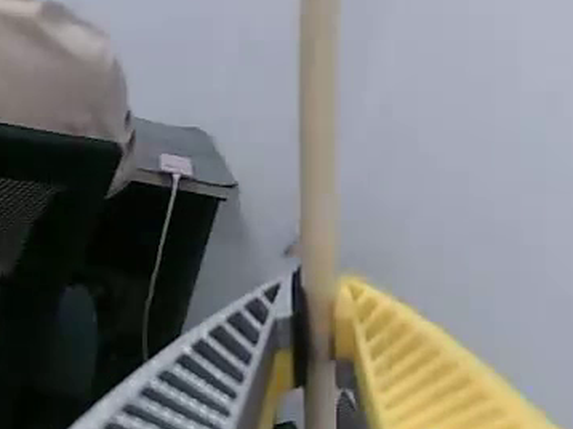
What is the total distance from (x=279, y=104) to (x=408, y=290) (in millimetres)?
556

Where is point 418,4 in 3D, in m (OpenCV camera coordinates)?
(0.242, -0.388, 1.305)

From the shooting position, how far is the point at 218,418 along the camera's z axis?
0.313 ft

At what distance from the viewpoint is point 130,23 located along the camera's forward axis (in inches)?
62.15

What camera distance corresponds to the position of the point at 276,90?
161.0cm

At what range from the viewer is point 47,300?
0.644m

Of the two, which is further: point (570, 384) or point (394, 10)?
point (394, 10)

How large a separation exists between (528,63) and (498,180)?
0.179 metres

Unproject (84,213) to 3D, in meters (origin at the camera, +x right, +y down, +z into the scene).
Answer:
(-0.163, -0.001, 0.609)

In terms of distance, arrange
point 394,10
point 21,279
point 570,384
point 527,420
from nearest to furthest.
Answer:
point 527,420
point 21,279
point 570,384
point 394,10

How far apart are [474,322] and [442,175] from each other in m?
0.252

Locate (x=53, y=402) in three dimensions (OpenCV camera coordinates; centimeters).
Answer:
(-24.9, 20.1, 83.2)

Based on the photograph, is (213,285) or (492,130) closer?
(492,130)

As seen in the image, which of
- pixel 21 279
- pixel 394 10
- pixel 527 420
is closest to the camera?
pixel 527 420

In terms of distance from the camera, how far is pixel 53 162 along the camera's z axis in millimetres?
566

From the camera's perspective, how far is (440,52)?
4.050 feet

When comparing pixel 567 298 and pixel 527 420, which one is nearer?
pixel 527 420

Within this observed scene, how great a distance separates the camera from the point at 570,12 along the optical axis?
96.1 centimetres

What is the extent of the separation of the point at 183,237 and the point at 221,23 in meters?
0.478

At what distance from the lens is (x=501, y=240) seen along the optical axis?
105.7 centimetres

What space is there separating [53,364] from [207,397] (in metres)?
0.801

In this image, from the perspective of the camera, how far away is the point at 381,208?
1.375 m

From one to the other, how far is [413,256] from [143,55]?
759 millimetres
